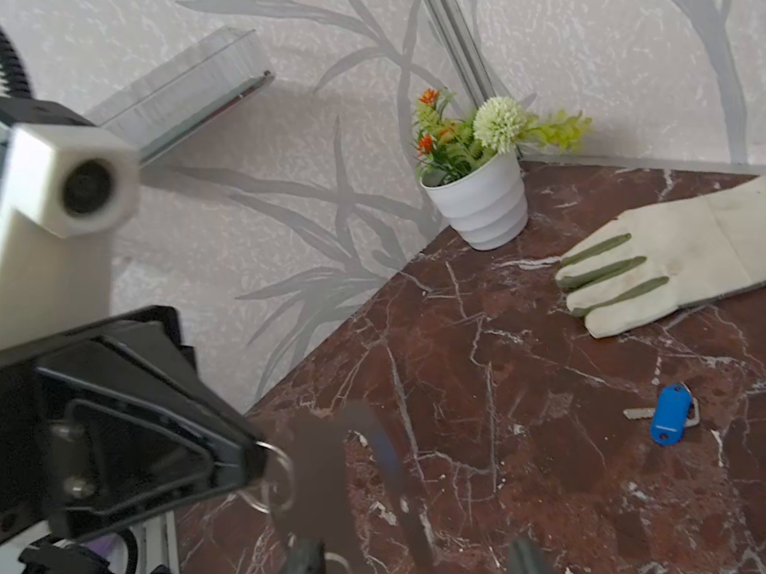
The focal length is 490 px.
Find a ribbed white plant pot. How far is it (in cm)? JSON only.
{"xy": [482, 204], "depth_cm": 62.8}
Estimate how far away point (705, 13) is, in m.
0.504
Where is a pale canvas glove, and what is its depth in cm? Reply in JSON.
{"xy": [681, 252], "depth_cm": 47.0}
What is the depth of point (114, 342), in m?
0.186
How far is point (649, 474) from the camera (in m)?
0.355
